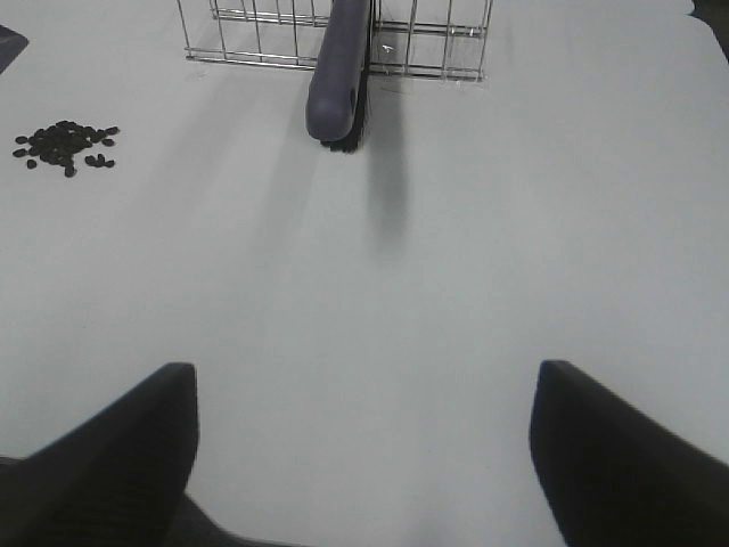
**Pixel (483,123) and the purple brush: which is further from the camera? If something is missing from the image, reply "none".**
Pixel (483,123), it's more distant.

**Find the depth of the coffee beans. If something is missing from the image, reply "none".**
Maybe 0.492 metres.

